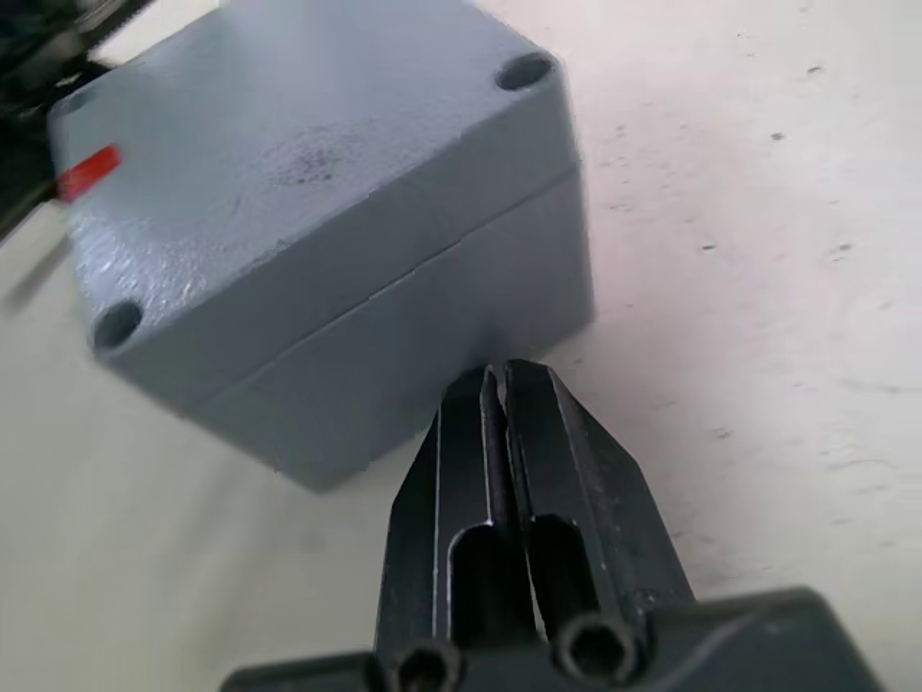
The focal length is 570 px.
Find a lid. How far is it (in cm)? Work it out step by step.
Pixel: (303, 146)
Edge pixels: (82, 280), (505, 26)
Size in pixels = sqrt((505 - 82)^2 + (280 - 26)^2) = 493 px
Physical size: about 6.5 cm
Depth = focal length * physical size / size in pixels = 570 * 6.5 / 493 = 7.5 cm
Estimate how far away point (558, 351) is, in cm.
10.5
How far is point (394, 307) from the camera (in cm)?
7.9
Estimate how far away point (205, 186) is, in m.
0.080
